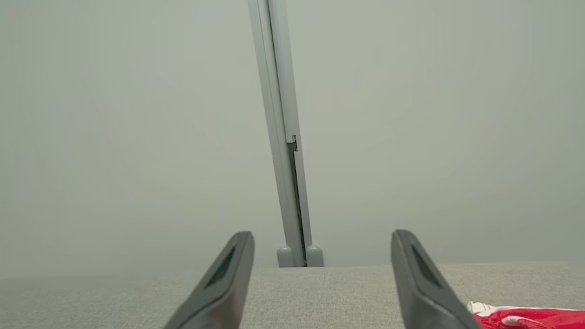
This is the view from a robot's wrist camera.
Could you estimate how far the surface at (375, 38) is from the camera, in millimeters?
665

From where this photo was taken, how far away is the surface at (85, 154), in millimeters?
838

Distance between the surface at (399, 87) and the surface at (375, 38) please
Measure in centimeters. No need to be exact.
10

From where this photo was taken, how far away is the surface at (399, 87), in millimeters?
676

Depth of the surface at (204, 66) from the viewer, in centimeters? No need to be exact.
74

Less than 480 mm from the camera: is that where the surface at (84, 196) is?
no

